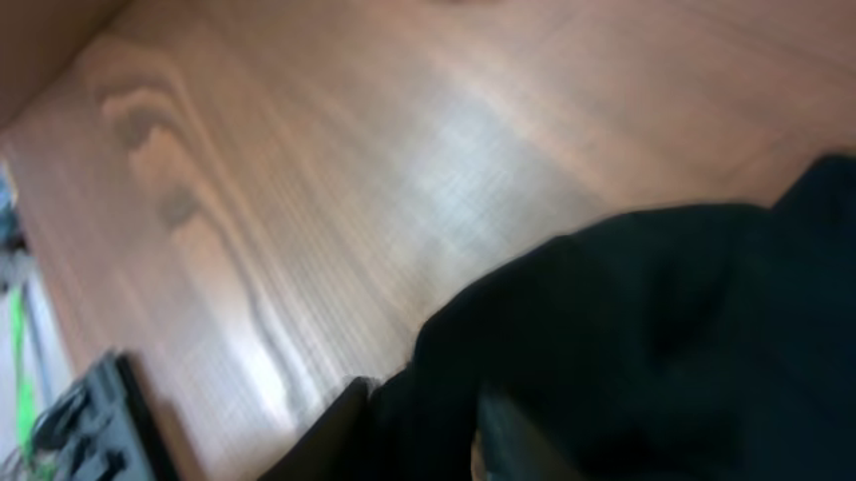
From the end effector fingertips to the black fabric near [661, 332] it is 19.3 centimetres.
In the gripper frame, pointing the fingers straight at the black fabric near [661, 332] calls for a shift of 12.9 centimetres right and 7.3 centimetres down.
